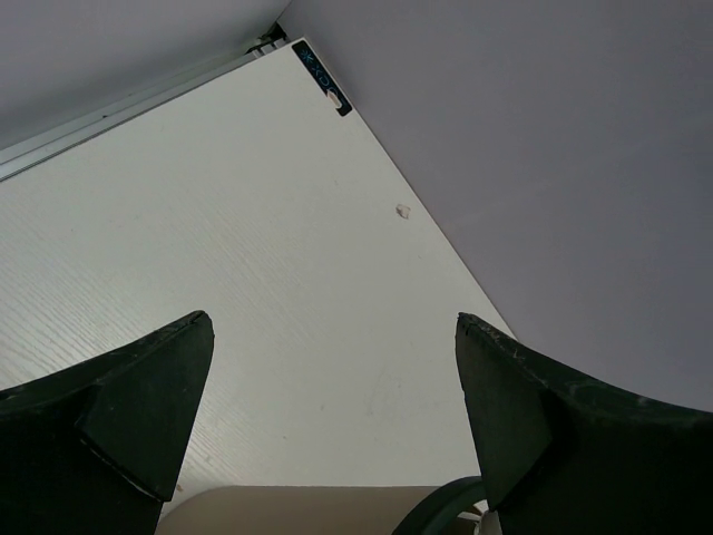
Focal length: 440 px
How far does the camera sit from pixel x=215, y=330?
Somewhere near 15 in.
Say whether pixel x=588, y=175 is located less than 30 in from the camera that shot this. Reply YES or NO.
YES
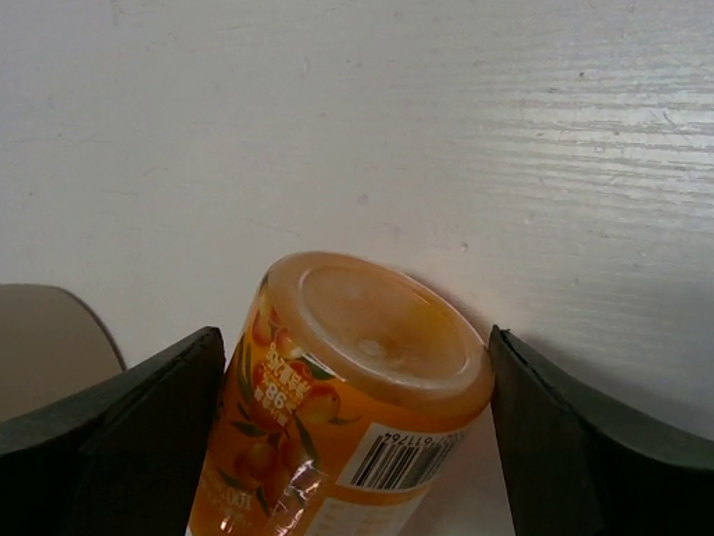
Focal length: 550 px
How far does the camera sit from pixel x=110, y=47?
Somewhere near 10 in.
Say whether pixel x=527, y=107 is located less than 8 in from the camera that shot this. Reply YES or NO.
YES
